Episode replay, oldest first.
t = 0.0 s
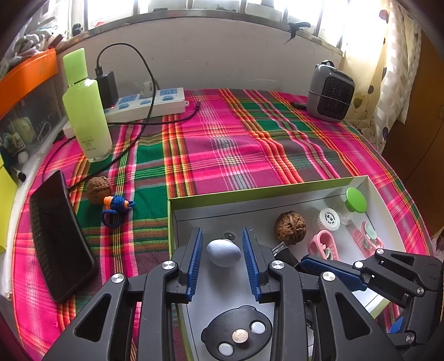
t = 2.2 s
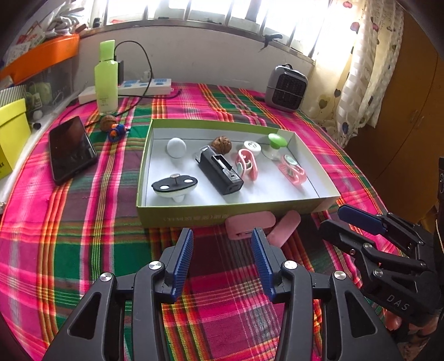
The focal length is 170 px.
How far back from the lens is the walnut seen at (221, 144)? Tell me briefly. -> 22.2 centimeters or so.
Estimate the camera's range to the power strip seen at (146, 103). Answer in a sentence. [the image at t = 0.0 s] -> The depth is 24.6 centimeters.
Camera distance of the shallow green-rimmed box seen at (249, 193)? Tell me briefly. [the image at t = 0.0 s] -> Depth: 13.6 centimeters.
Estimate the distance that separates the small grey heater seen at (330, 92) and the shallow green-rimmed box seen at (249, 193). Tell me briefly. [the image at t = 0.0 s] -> approx 32.4 centimeters
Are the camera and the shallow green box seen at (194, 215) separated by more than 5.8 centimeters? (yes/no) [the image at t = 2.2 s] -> yes
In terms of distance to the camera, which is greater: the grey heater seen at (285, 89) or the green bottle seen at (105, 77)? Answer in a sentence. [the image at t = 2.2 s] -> The grey heater is further away.
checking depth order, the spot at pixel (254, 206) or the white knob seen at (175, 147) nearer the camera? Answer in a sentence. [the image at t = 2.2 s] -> The nearer one is the spot at pixel (254, 206).
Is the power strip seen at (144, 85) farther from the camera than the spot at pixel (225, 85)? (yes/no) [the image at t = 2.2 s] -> no
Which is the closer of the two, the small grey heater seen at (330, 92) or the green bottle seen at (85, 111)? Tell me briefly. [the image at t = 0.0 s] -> Closer: the green bottle
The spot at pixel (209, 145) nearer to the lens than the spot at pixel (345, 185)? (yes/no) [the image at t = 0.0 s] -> no
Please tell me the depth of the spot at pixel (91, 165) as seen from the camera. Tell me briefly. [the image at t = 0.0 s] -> Around 18.5 centimeters.
